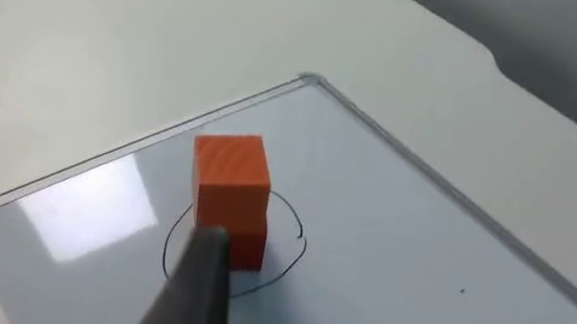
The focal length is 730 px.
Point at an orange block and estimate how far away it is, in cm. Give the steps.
Pixel: (230, 162)
Endpoints: (231, 136), (231, 235)
Span in pixels = 235 − 136 = 99 px
True span ≈ 7.0 cm
Distance from the camera = focal length × true span ÷ span in pixels = 730 × 7.0 ÷ 99 = 51.6 cm
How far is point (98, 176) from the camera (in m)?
0.623
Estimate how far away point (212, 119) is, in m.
0.695
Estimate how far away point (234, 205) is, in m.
0.505
